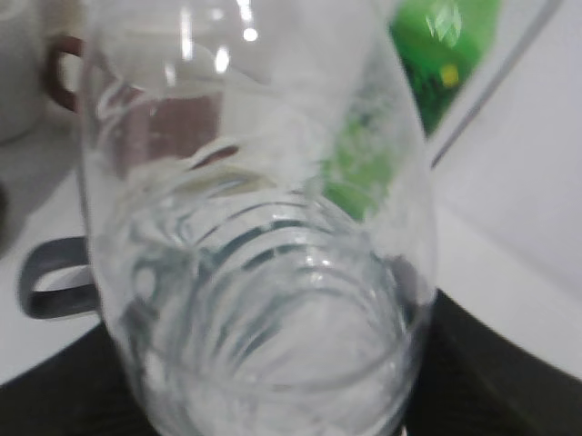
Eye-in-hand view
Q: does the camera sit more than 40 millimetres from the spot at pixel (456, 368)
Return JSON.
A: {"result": true}
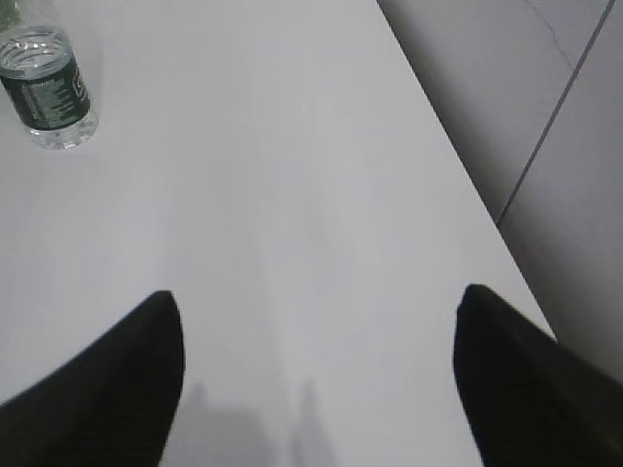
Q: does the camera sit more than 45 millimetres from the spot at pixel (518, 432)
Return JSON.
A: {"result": true}
